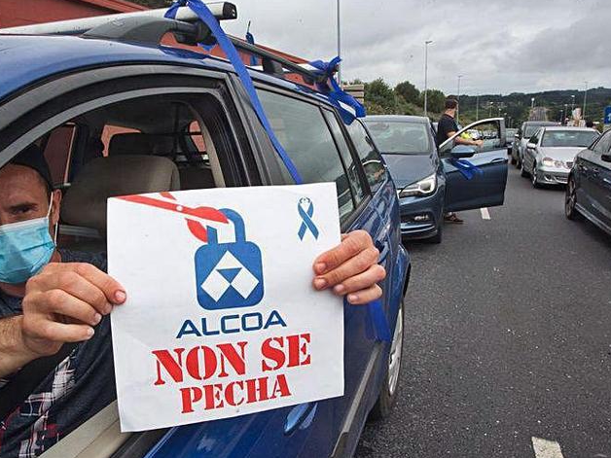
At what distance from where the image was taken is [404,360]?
11.0ft

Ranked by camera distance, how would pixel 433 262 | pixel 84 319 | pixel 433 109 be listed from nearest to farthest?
pixel 84 319 < pixel 433 262 < pixel 433 109

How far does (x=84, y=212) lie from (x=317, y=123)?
3.58 feet

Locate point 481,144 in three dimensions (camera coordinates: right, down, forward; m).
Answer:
(2.55, -1.24, 7.52)

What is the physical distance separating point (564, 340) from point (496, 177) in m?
2.94

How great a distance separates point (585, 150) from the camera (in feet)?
25.1

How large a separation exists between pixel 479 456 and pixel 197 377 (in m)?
1.97

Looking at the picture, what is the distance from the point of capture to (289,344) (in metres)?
0.98

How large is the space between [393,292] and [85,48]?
1.76 m

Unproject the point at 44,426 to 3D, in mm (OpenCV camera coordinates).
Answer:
(-597, 451, 1113)

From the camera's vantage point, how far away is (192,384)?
90cm

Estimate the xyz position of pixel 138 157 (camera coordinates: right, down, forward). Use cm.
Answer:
(-57, -25, 169)

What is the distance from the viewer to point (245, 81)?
1.24m

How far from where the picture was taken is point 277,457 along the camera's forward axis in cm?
116

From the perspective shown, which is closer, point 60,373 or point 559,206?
point 60,373

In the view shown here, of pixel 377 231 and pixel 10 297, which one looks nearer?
pixel 10 297

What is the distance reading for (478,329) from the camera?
3.83 m

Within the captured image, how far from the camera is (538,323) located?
3934mm

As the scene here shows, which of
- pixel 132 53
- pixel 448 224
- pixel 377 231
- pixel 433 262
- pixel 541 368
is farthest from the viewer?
pixel 448 224

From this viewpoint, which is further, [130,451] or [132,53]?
[132,53]

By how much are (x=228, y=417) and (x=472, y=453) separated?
6.12ft

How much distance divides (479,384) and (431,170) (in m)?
3.20

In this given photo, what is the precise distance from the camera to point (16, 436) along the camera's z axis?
3.62ft
